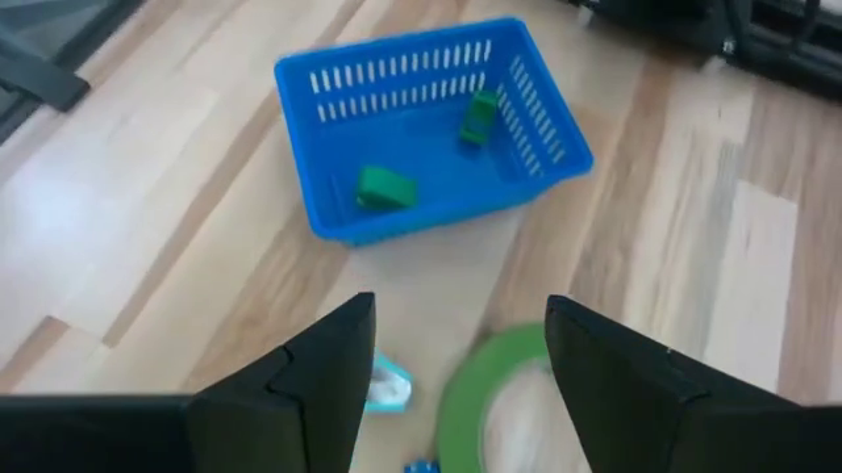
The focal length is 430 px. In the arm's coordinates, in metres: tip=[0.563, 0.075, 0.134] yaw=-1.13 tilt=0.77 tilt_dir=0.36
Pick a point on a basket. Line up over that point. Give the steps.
Basket: pixel (421, 125)
Spot straight below the gripper: (422, 372)
Error right in the picture ≈ -0.002 m
Error up in the picture ≈ 0.162 m
Picture right, in the arm's axes = (cos(yaw), sin(yaw)) = (cos(-1.13), sin(-1.13)) = (0.427, -0.904)
Picture up, in the arm's axes = (-sin(yaw), cos(yaw)) = (0.904, 0.427)
Move = error right * picture right + error up * picture up = -0.002 * (0.427, -0.904) + 0.162 * (0.904, 0.427) = (0.146, 0.071) m
Goal = tip + move = (0.563, 0.075) + (0.146, 0.071) = (0.709, 0.146) m
Distance to move = sqrt(0.146^2 + 0.071^2) = 0.162 m
Already lined up (within 0.02 m)? 0.162 >= 0.02, so no
